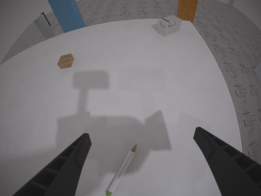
(1) Less than 150mm from the camera: is that where the block located at (x=65, y=61) is?
(a) Yes
(b) No
Solution: (b)
(2) Could you tell me how far apart the pencil located at (x=121, y=171) and the box located at (x=169, y=25) really are?
(a) 239mm
(b) 477mm
(c) 338mm
(d) 169mm
Solution: (c)
(3) Relative to the camera, is the point at (x=197, y=117) farther off than the point at (x=45, y=89)?
(a) Yes
(b) No
Solution: (b)
(4) How much farther away does the box located at (x=169, y=25) sit than the pencil located at (x=121, y=171)?
(a) 26mm
(b) 52mm
(c) 103mm
Solution: (c)
(5) Tell me the distance from the viewpoint to the point at (x=136, y=87).
(a) 801mm
(b) 419mm
(c) 115mm
(d) 219mm
Solution: (d)
(6) Assess if the point at (x=80, y=81) is at a larger distance from the camera than the point at (x=221, y=117).
(a) Yes
(b) No
Solution: (a)
(7) As seen in the photo, which lies farther from the camera: the point at (x=147, y=170) or the point at (x=155, y=125)?
(a) the point at (x=155, y=125)
(b) the point at (x=147, y=170)
Solution: (a)
